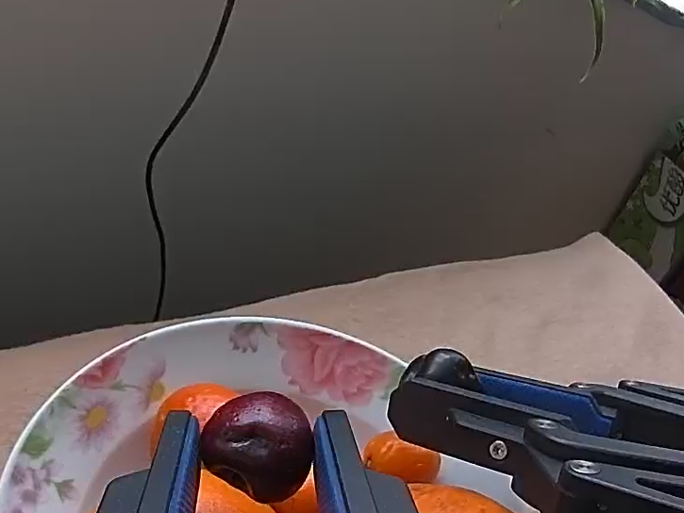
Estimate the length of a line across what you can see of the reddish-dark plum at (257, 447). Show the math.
Real size ≈ 2.1 cm
Edge pixels: (232, 486), (290, 399)
Size in the image = √((290 - 232)² + (486 - 399)²) = 105 px
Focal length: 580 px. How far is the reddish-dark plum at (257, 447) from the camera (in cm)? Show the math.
Depth = focal length · real size / size in the image = 580 · 2.1 / 105 = 11.6 cm
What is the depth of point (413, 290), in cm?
30.5
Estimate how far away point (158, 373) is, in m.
0.203
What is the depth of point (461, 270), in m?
0.327
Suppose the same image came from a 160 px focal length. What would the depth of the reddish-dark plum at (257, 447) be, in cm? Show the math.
Depth = focal length · real size / size in the image = 160 · 2.1 / 105 = 3.2 cm
